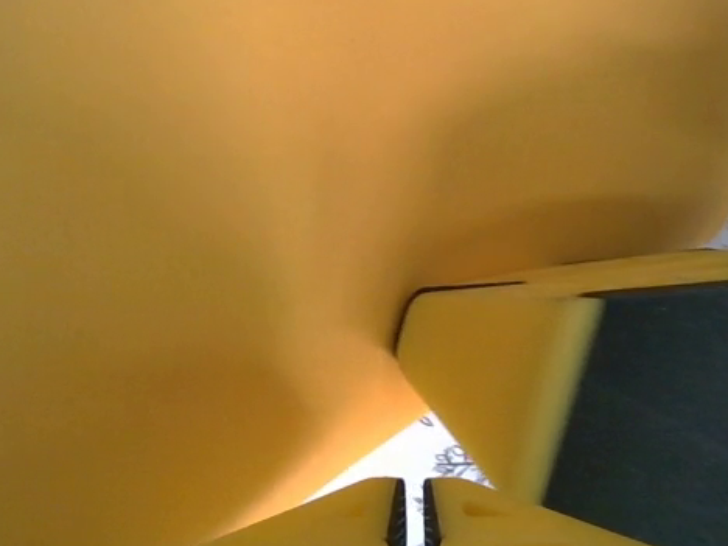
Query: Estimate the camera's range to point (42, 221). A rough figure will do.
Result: 8 cm
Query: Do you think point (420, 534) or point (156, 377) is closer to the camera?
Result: point (156, 377)
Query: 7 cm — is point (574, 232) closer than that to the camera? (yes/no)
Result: no
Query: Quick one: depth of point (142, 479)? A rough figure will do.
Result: 9 cm
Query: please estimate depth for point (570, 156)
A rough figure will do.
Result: 13 cm
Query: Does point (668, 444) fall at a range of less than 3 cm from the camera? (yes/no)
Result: no
